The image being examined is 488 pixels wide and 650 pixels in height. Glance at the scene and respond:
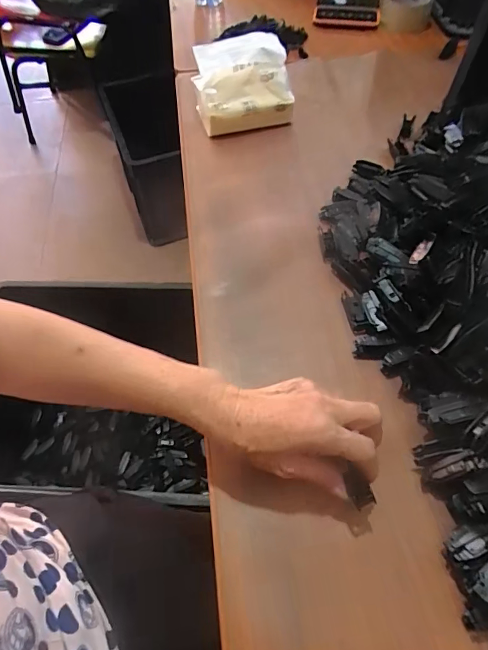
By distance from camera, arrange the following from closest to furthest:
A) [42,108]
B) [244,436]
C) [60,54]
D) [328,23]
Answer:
[244,436]
[328,23]
[60,54]
[42,108]

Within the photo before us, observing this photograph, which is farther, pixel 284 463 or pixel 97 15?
pixel 97 15

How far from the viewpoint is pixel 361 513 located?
1.159ft

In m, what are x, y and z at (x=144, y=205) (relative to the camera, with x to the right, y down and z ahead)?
(-0.324, -0.388, 1.349)

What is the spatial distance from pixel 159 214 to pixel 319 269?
997mm

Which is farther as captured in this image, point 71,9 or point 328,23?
point 71,9

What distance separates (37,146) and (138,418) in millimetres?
1283

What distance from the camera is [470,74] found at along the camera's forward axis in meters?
0.56

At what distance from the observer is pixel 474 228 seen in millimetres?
467

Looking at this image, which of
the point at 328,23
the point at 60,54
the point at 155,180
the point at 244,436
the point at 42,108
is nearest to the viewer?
the point at 244,436

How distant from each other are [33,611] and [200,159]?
0.56 metres

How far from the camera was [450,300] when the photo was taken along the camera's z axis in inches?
15.90

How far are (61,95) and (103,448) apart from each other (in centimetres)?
146.6

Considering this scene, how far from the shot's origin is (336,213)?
20.93 inches

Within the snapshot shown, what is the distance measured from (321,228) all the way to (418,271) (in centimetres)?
13.4

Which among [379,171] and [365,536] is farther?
[379,171]

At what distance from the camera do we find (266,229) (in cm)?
52.8

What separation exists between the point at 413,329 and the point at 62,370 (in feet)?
1.07

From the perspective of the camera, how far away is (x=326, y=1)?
0.93m

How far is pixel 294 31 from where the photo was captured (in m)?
0.84

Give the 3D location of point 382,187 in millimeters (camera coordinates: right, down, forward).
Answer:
(177, -177, 540)

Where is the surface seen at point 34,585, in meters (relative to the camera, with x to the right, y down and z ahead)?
(-0.165, 0.204, 0.333)

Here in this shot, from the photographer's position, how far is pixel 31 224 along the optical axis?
155.2 centimetres
